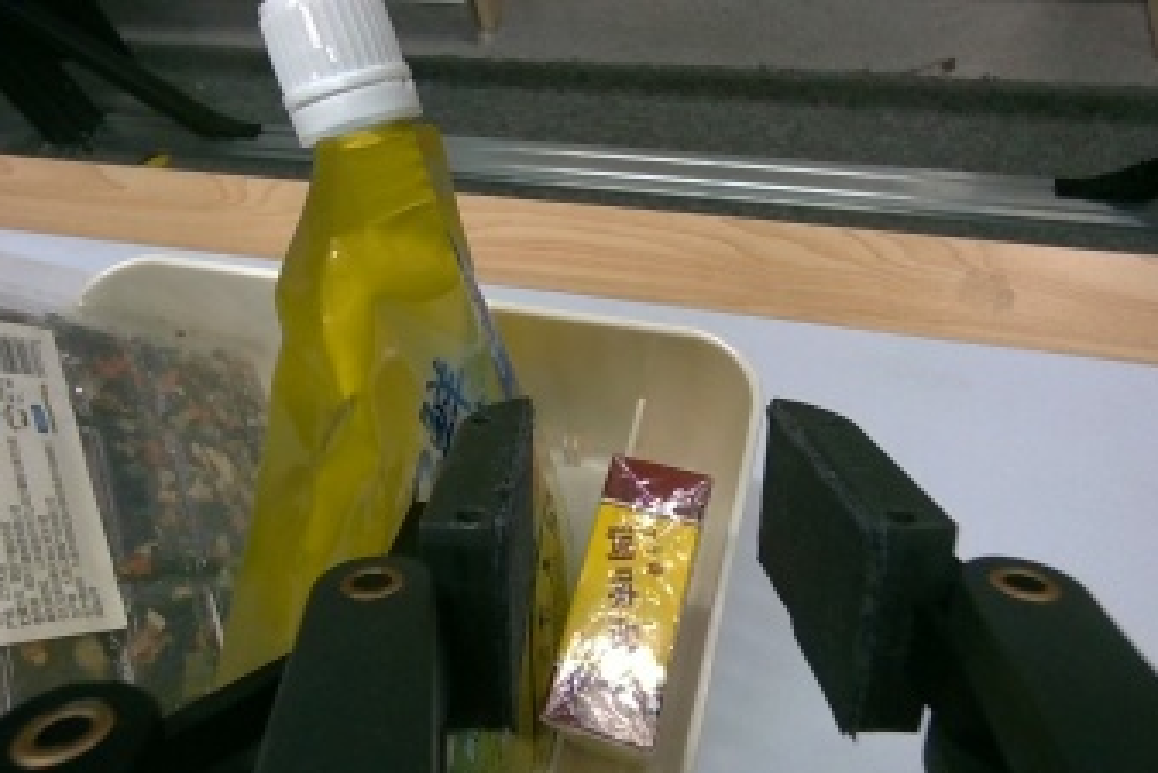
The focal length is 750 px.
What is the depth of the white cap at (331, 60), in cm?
11.5
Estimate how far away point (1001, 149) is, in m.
1.134
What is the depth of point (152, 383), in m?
0.238
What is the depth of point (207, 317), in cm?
27.6
